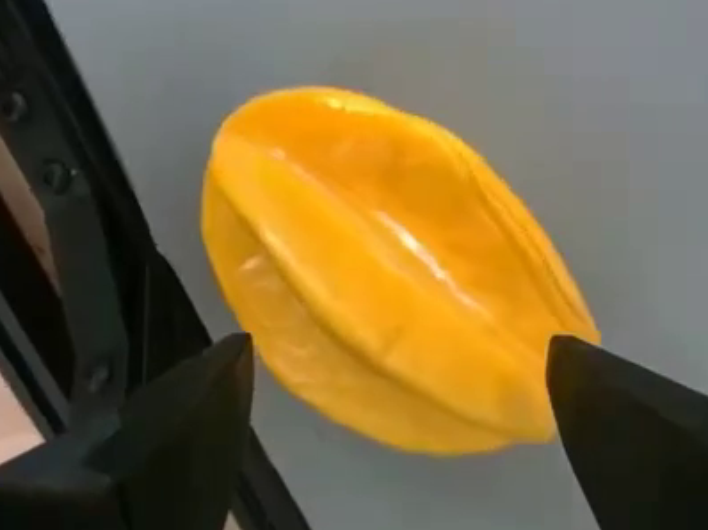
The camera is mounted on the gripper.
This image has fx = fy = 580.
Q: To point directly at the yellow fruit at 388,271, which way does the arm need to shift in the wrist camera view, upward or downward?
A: Up
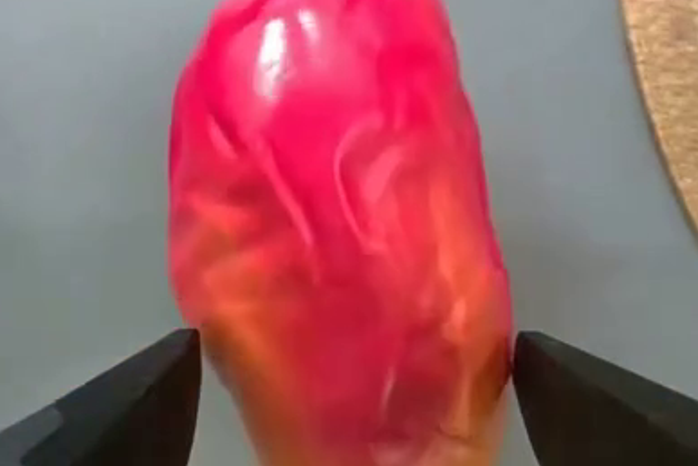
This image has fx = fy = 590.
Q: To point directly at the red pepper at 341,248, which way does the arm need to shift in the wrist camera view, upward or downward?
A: Up
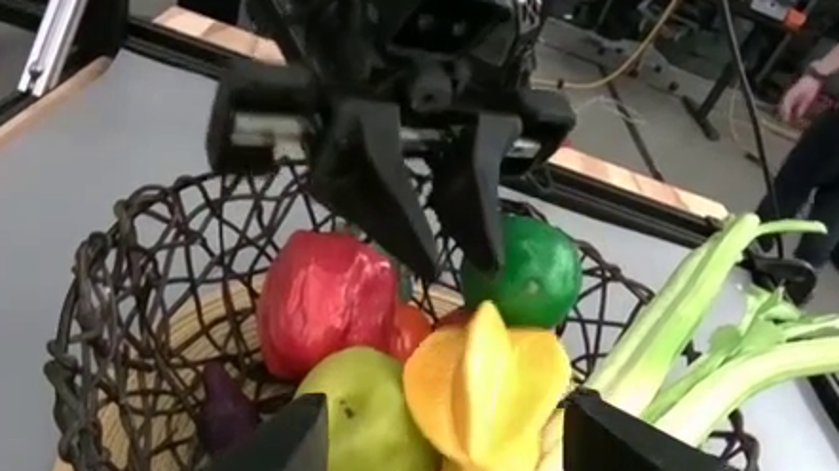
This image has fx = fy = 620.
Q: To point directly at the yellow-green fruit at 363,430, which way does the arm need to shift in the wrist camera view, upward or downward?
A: Down
